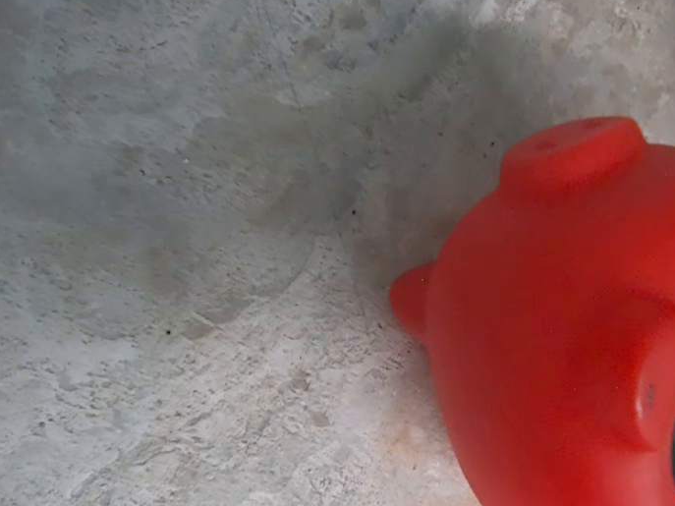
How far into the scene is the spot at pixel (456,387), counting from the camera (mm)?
163 millimetres
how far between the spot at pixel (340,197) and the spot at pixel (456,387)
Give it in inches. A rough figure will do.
3 inches
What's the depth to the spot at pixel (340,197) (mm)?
223 millimetres
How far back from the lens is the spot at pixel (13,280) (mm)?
198 millimetres
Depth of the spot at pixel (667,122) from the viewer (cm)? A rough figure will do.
26 centimetres
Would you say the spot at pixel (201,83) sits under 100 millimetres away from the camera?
no
